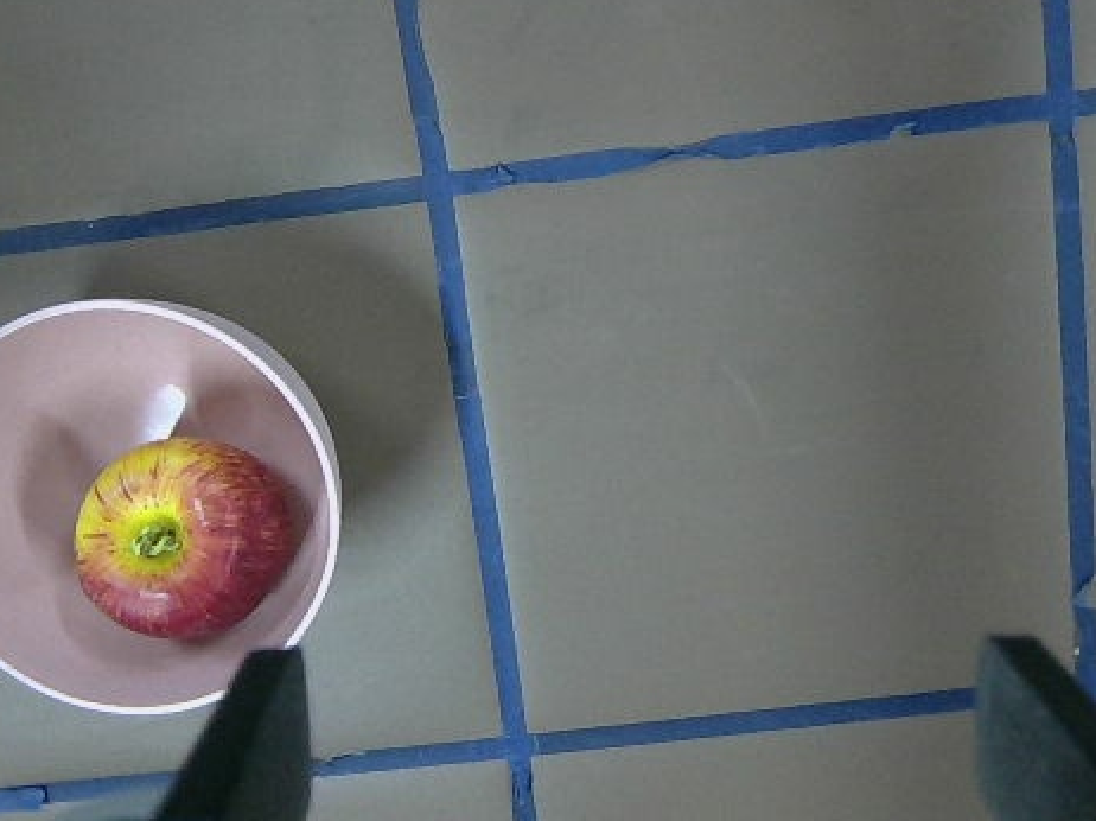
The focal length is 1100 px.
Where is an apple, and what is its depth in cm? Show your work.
Location: (186, 530)
Opposite edges: (74, 537), (295, 537)
Size in the image = 295 − 74 = 221 px
True size ≈ 7.6 cm
Depth = focal length × true size ÷ size in the image = 1100 × 7.6 ÷ 221 = 37.8 cm
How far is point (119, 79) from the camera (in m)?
0.42
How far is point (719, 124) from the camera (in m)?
0.42
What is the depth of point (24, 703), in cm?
46.6
